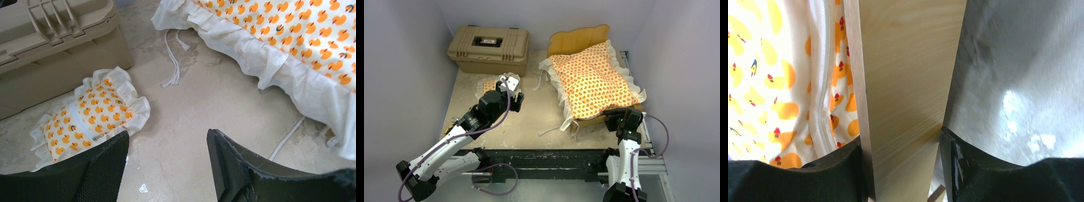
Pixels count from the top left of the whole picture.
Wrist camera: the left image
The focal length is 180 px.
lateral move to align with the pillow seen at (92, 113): Left 17 cm.
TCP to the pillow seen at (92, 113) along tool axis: 15 cm.
